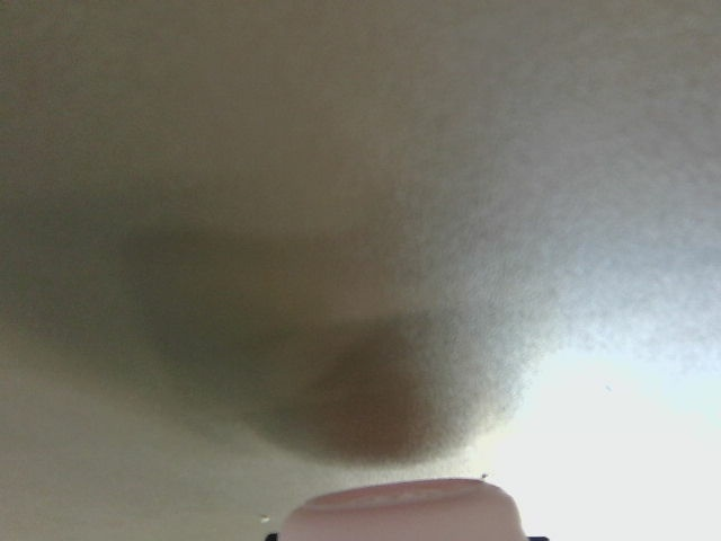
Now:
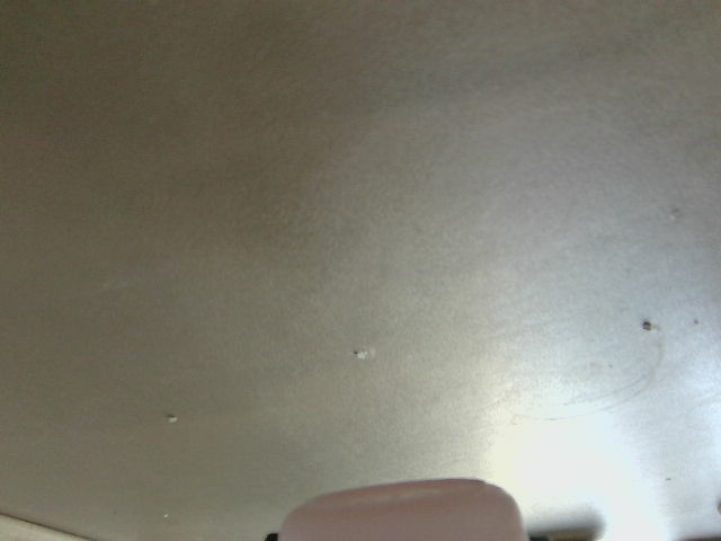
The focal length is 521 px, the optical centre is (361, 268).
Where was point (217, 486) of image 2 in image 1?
out of view
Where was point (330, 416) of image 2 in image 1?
hidden
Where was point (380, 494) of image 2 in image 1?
moved
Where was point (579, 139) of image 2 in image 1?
out of view
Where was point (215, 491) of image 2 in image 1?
out of view
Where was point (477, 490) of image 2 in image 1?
moved
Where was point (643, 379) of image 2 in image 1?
out of view
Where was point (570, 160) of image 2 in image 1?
out of view
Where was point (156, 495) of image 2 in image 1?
out of view
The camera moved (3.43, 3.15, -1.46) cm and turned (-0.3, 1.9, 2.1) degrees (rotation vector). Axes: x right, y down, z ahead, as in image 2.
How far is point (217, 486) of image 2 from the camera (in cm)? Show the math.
In image 1: out of view, so can't triangulate
Depth by eye ≈ 27.6 cm
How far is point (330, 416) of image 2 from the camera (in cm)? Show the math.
In image 1: hidden, so can't triangulate
Depth by eye ≈ 21.2 cm
